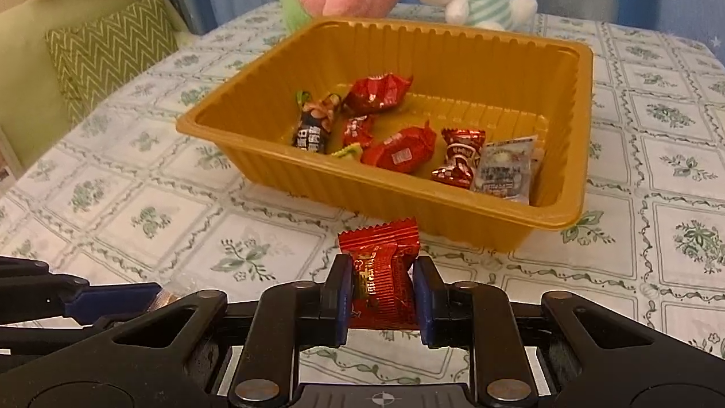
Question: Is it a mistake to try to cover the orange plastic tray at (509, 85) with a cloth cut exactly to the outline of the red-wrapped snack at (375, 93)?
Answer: yes

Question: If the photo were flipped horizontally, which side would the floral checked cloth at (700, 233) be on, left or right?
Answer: left

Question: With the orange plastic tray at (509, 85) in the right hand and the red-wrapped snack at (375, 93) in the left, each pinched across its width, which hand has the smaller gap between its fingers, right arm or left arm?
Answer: left arm

